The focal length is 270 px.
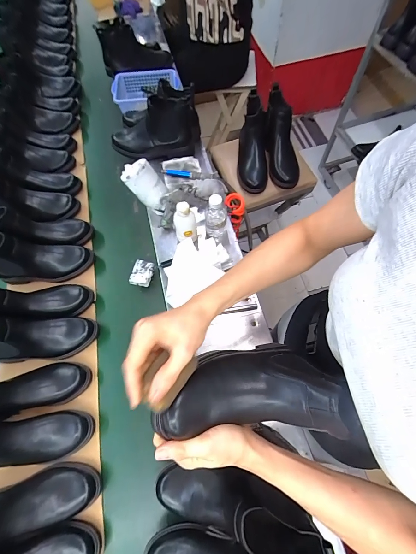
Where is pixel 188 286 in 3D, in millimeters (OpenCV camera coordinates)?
(-48, 23, 648)

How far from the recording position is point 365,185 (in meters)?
0.273

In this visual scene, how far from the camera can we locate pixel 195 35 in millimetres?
1220

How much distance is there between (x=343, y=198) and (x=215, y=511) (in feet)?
1.738

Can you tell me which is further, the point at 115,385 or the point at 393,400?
the point at 115,385

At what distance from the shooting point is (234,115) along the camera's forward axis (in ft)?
4.889

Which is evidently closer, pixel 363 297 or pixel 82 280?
pixel 363 297

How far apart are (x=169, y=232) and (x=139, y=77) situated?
2.187 ft

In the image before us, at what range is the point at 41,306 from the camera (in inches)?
26.09

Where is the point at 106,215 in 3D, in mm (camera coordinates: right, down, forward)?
(-335, -204, 876)

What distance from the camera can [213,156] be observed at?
0.988 m

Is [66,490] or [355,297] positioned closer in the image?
[355,297]

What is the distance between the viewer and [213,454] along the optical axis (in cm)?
28.8

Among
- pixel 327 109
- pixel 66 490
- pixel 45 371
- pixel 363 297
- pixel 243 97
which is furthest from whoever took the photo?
pixel 327 109

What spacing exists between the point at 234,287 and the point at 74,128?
3.496ft

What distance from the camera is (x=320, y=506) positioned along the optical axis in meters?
0.292

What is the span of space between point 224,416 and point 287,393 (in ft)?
0.261

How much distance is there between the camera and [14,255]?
66.2 cm

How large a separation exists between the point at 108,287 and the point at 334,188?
5.700ft

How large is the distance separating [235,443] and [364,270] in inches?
9.12

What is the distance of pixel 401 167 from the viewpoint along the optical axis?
0.225 metres

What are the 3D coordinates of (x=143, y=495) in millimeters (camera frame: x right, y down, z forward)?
(-141, 476, 580)

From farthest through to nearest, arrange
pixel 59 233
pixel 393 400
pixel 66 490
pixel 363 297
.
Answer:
1. pixel 59 233
2. pixel 66 490
3. pixel 363 297
4. pixel 393 400
